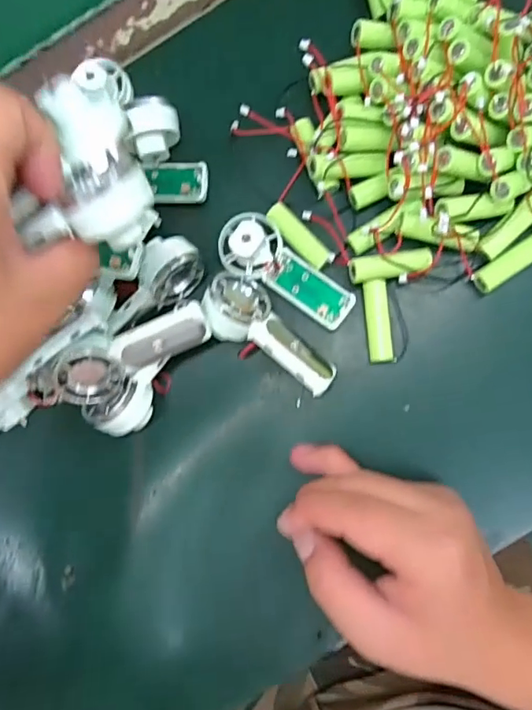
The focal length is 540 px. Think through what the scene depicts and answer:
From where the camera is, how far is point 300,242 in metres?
0.339

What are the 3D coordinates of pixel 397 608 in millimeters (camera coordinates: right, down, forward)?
(63, 122, 257)

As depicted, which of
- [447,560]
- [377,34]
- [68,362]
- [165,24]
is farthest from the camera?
[165,24]

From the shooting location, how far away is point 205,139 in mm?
357

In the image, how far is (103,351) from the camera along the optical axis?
0.998ft

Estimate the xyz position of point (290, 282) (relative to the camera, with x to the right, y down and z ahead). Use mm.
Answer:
(15, -46, 339)

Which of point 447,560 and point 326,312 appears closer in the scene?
point 447,560

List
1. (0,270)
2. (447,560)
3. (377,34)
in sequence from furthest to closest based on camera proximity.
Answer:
(377,34) > (447,560) > (0,270)

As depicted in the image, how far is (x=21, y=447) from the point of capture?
0.355 metres

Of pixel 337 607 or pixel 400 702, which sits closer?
pixel 337 607

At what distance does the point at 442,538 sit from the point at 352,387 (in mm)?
109

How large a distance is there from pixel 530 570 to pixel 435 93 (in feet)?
1.304

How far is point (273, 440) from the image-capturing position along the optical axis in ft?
1.125

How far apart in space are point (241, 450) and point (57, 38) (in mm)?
323

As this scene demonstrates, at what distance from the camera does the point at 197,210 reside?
0.355 m

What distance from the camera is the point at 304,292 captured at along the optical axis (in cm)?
33.7

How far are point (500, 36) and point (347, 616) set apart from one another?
324 mm

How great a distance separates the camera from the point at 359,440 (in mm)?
332

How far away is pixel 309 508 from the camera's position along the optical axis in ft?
0.906

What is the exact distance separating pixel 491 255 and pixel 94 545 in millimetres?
312

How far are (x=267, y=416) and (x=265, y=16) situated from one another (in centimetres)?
27.2

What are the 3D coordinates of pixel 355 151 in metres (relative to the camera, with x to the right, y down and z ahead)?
(0.054, -0.123, 0.324)
